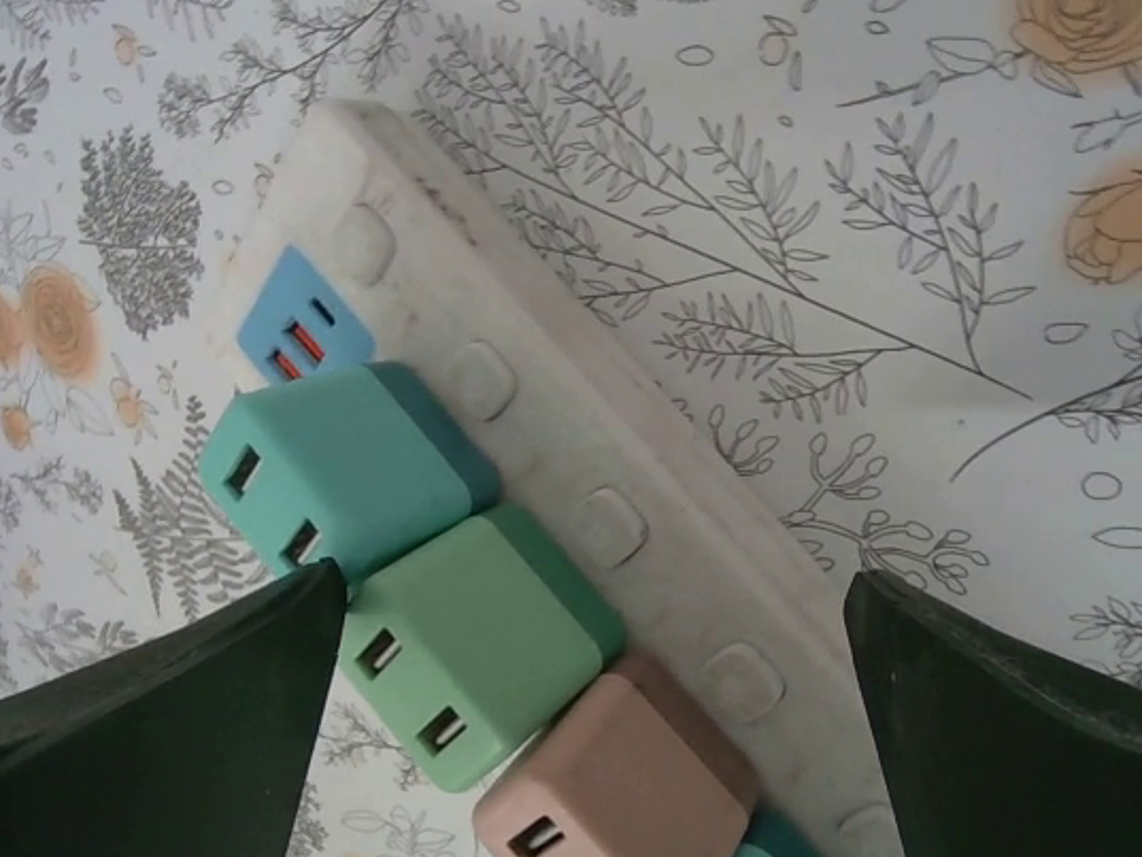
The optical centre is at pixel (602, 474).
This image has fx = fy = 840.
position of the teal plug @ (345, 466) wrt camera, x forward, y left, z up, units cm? (15.3, 4.7, 0.2)
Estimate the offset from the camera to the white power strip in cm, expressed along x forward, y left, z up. (16.2, -2.1, -2.0)
